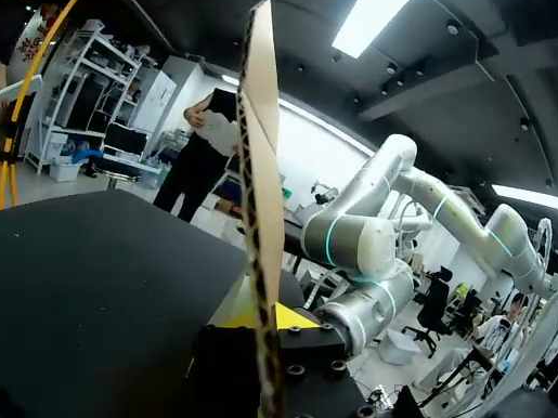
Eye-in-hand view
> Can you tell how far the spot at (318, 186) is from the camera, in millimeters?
about 4854 millimeters
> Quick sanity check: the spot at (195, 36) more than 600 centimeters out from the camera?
no
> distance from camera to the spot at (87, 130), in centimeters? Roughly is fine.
about 218 centimeters
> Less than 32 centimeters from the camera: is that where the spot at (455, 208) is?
no
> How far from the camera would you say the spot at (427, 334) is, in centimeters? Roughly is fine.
about 235 centimeters
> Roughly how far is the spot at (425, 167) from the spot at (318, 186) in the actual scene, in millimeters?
about 2766 millimeters
